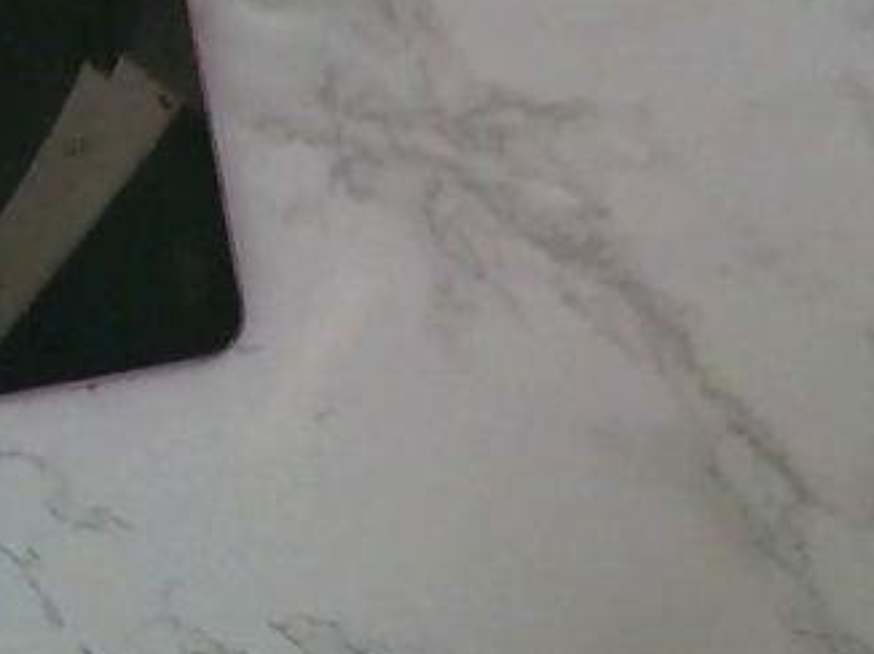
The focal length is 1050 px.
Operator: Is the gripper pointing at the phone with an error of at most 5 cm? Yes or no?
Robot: No
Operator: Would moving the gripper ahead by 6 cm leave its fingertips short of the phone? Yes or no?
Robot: Yes
